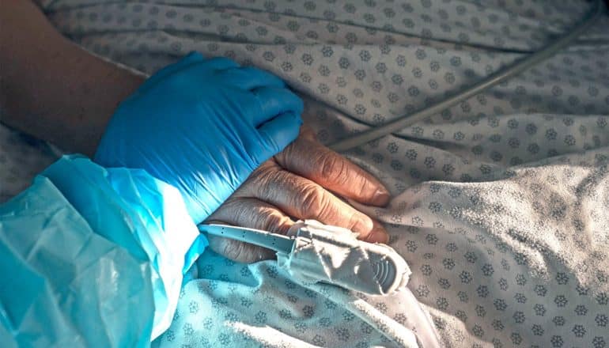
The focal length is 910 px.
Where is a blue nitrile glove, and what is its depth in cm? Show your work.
Location: (202, 128)
Endpoints: (96, 152), (302, 106)
Size in pixels = √((302 − 96)² + (152 − 106)²) = 211 px
True size ≈ 12.5 cm
Depth = focal length × true size ÷ size in pixels = 910 × 12.5 ÷ 211 = 53.9 cm
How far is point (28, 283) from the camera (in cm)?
47.1
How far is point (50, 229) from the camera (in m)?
0.487
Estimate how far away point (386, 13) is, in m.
0.609
